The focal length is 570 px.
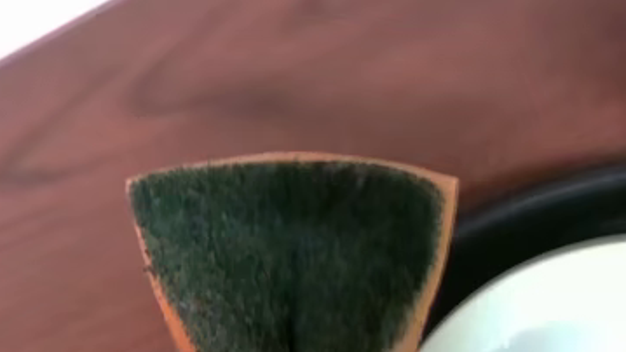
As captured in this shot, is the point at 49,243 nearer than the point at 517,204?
No

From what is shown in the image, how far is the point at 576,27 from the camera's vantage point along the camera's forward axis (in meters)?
0.283

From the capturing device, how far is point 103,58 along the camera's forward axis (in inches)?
13.32

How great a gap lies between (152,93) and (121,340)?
5.48 inches

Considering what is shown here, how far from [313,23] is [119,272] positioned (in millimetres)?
168

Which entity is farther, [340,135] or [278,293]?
[340,135]

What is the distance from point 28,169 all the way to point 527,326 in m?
0.261

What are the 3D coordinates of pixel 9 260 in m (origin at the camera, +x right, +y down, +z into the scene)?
(-0.153, 0.043, 0.276)

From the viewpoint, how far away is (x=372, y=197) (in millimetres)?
90

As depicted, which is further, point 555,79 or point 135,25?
point 135,25

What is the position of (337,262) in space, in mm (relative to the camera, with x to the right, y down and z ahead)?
(4, 13, 85)

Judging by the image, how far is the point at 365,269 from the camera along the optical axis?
8.6 centimetres

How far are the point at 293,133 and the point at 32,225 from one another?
0.469 feet

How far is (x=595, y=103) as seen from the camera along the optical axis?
25.7 cm

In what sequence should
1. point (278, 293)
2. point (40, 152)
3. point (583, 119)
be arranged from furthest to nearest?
point (40, 152) → point (583, 119) → point (278, 293)

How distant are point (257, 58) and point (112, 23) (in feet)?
0.349

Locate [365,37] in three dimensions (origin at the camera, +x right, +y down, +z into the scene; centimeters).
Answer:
(2.7, -7.2, 30.5)

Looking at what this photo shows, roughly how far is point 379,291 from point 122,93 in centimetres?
27.0

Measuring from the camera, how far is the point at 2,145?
32.0 cm

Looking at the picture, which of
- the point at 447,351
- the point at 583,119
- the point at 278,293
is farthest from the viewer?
the point at 583,119

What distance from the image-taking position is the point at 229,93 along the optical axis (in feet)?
0.996

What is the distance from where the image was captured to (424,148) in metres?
0.262

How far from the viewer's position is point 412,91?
0.281 meters
